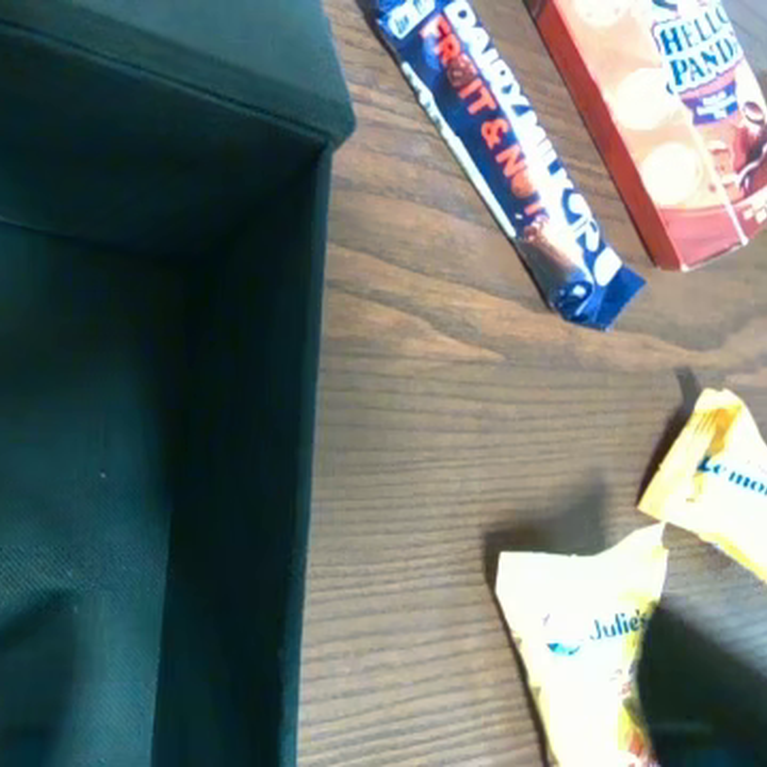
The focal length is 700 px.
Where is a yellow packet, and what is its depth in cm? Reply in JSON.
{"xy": [725, 491], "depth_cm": 27.2}
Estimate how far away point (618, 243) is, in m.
0.29
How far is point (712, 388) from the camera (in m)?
0.29
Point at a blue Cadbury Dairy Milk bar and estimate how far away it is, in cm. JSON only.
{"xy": [437, 39], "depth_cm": 22.4}
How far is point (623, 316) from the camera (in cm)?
28.8
